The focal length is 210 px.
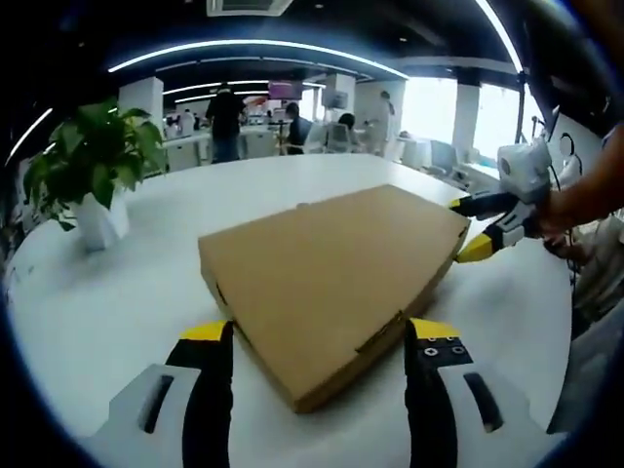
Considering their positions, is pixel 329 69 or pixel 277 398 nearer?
pixel 277 398

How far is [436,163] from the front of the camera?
2356 mm

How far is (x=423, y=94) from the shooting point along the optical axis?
3939mm

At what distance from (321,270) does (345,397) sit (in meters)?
0.12

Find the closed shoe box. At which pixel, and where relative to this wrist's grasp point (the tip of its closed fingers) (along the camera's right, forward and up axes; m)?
[331, 268], offset (0.011, 0.013, 0.026)

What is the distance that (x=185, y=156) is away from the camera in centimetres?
228.0

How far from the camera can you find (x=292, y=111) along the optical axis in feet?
8.06

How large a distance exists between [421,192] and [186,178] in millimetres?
835

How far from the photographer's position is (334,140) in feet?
10.02

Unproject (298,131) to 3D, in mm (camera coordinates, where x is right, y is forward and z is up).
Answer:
(-271, 2410, 1295)

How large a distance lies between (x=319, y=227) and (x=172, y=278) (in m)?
0.23

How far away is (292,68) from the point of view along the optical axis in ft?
14.75

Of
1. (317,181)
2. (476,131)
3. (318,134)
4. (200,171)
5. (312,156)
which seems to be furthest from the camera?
(476,131)

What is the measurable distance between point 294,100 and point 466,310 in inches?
135.78

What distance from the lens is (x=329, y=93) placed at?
3.07 metres

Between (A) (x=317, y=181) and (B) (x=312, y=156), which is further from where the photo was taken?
(B) (x=312, y=156)

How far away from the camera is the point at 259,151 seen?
273.7 cm

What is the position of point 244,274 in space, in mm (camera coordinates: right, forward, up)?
(-49, 125, -27)
